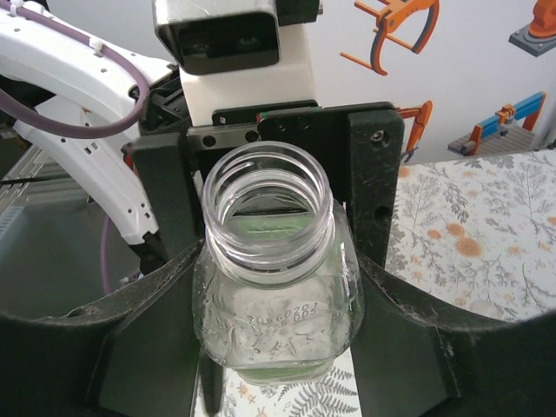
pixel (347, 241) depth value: 0.114 metres
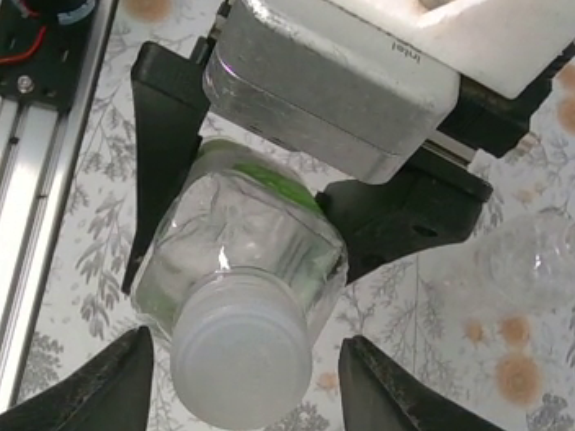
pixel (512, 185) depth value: 0.583 metres
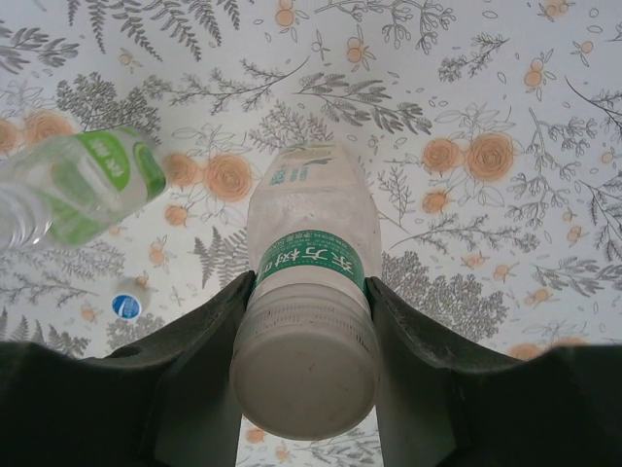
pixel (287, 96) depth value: 0.298 metres
